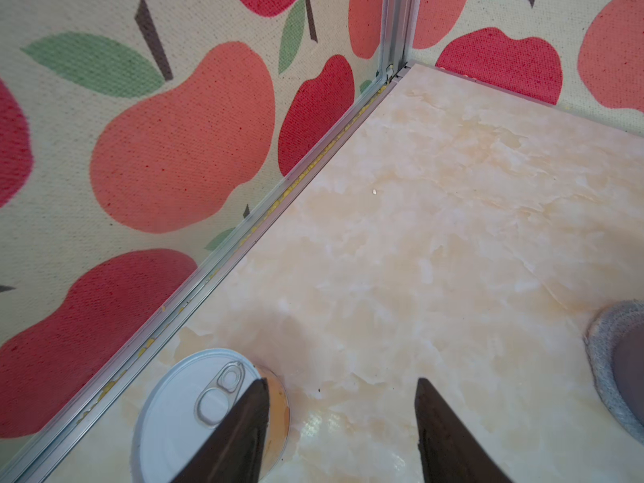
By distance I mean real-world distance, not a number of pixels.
Prompt: How far do you reckon pixel 192,388 is from pixel 460,210?
Response: approximately 27.2 cm

Prompt: From the camera, how far is pixel 192,388?
Response: approximately 16.5 cm

Prompt: Pixel 148,180 or pixel 460,210: which one is nearer the camera?
Response: pixel 148,180

Prompt: Is pixel 404,45 nearer than 31 cm to the camera or not? Return a boolean.
Response: false

Prompt: camera to pixel 632,154 distance pls
Response: approximately 28.7 cm

Prompt: From where this photo was taken, how far away is pixel 606,145?
Response: approximately 29.7 cm

